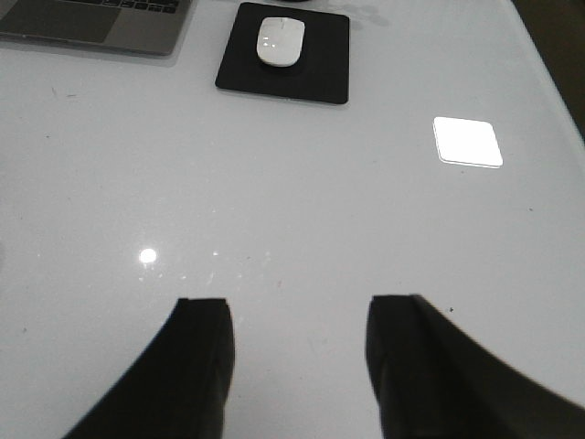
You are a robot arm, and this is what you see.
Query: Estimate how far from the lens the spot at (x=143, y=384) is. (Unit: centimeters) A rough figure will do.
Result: 8 centimeters
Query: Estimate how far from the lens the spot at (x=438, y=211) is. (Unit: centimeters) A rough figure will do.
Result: 46 centimeters
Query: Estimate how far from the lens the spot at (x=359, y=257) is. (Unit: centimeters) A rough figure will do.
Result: 41 centimeters
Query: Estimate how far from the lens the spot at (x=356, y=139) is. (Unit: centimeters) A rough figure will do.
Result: 51 centimeters
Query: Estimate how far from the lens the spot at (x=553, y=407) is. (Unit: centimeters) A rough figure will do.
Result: 7 centimeters
